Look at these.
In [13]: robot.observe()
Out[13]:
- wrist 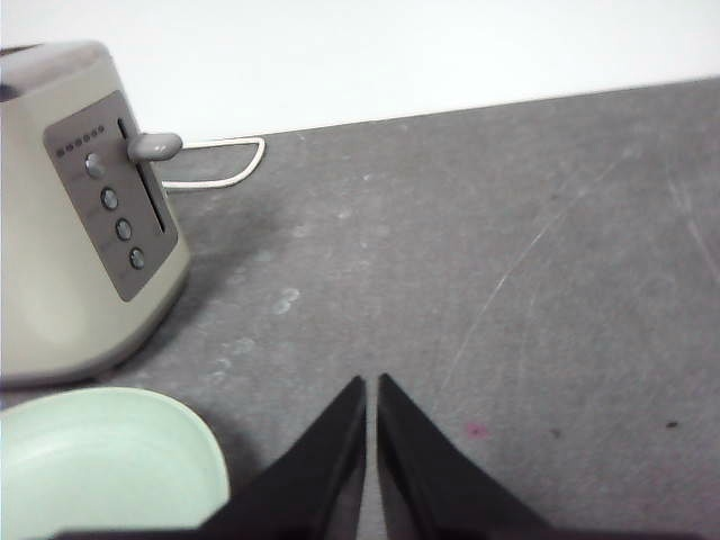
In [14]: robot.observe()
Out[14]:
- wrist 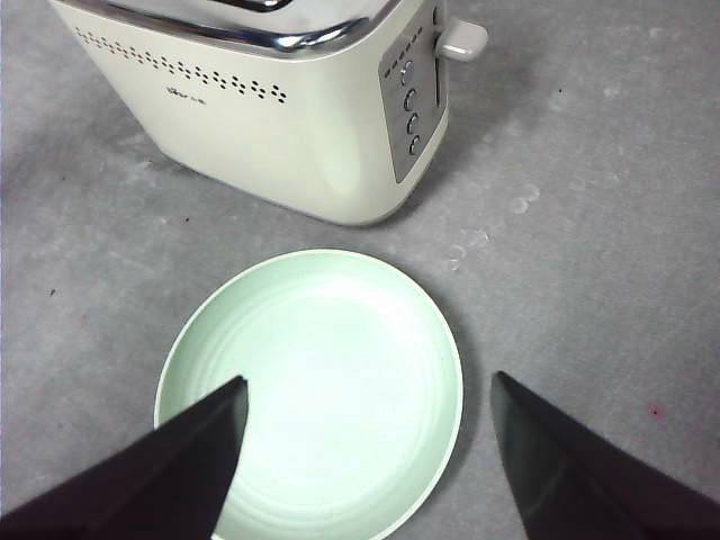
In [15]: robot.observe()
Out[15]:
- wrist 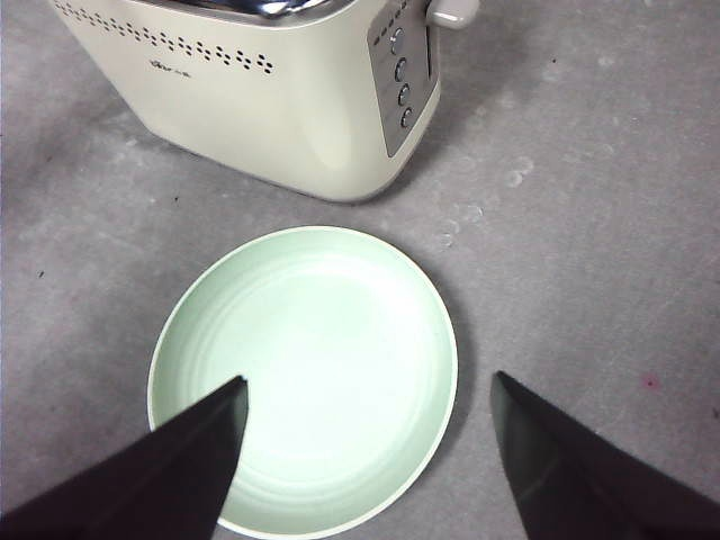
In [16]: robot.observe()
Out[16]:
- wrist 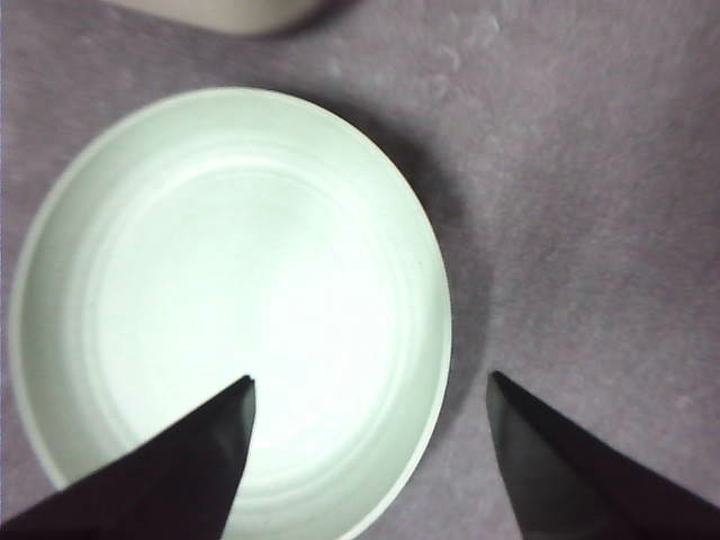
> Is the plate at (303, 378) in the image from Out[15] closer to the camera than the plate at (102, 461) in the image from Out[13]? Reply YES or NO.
NO
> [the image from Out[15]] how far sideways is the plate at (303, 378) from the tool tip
0.04 metres to the left
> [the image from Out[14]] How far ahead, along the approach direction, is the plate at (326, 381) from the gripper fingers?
0.19 metres
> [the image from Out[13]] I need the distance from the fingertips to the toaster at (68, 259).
0.23 metres
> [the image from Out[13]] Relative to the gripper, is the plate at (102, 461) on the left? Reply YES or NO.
YES
